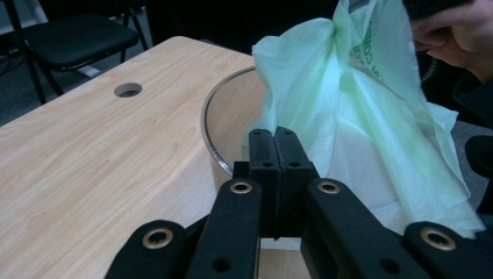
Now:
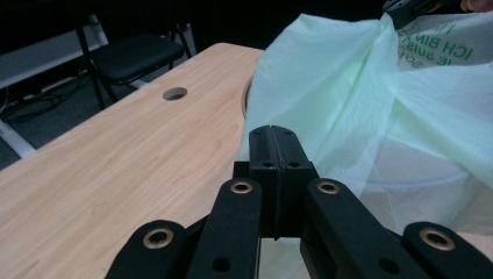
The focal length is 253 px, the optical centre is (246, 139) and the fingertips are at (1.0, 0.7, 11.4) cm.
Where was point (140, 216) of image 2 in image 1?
[88, 228]
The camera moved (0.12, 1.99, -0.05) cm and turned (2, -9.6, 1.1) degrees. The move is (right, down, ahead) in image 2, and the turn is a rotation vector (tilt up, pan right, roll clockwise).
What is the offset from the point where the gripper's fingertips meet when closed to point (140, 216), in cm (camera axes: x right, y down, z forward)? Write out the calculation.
Match in image 1: (88, 228)
Lens distortion: small
Corrected for the turn = (88, 228) rotated by (-2, 9.6, -1.1) degrees = (142, 233)
Disparity in y = 233 - 216 = 17 px
Pixels from centre = 233 - 139 = 94 px
Depth = (focal length * move down - pixels from centre * move ahead) / disparity = (253 * 1.99 - 94 * (-0.05)) / 17 = (503.47 - (-4.7)) / 17 = 508.17 / 17 = 29.9 cm
Right of the camera ~ -12.7 cm
Down from the camera ~ 9.2 cm
Offset = (right, down, depth) - fingertips = (-12.7, 9.2, 29.9) - (1.0, 0.7, 11.4) = (-13.7, 8.5, 18.5) cm
If I closed now, would that point be between the fingertips? no
